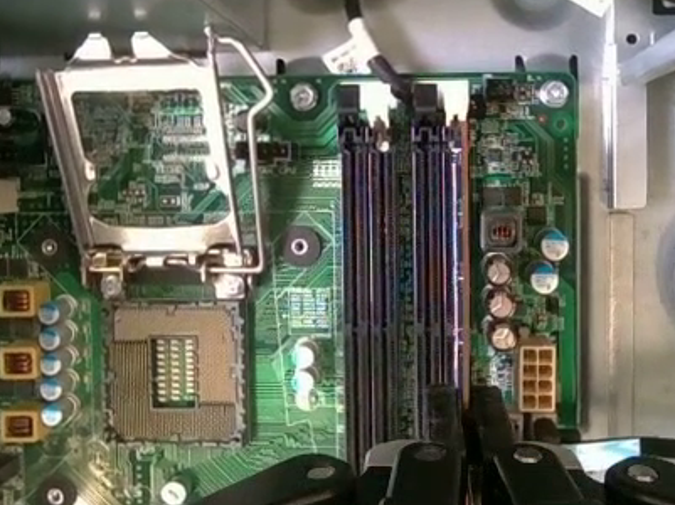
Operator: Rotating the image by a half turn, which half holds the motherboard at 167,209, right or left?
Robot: right
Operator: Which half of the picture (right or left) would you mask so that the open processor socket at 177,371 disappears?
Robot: left
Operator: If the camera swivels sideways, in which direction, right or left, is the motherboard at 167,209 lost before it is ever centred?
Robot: right
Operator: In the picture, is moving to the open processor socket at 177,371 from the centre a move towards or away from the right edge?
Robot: away from
